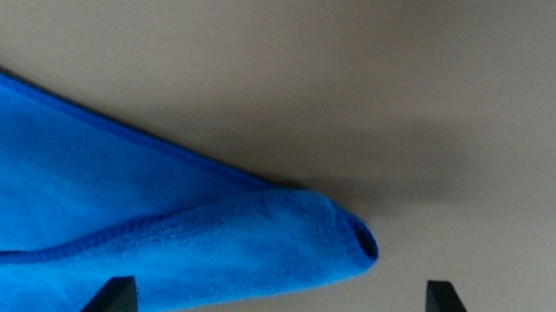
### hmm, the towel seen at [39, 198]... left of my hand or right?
My answer: left.

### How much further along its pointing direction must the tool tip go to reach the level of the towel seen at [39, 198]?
37 mm forward.

